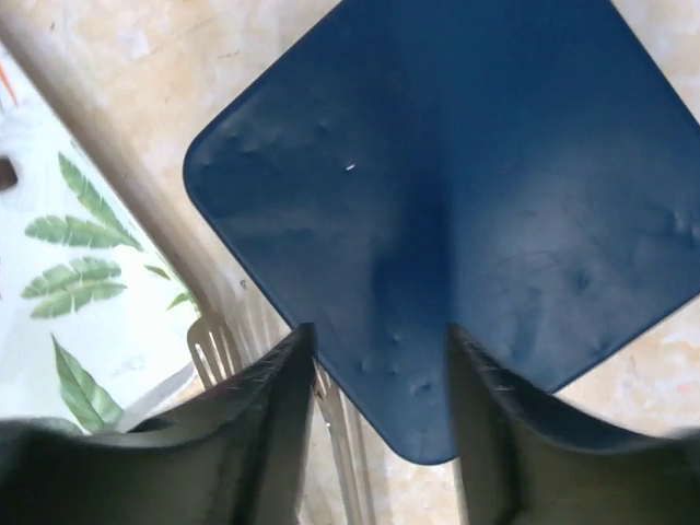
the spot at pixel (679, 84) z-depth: 22.4 cm
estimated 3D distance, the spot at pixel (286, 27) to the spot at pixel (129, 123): 10.6 cm
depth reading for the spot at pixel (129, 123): 28.4 cm
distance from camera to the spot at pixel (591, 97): 17.6 cm
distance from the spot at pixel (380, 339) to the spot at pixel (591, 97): 13.0 cm
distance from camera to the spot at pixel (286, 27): 25.8 cm
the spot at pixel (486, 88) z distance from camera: 18.3 cm
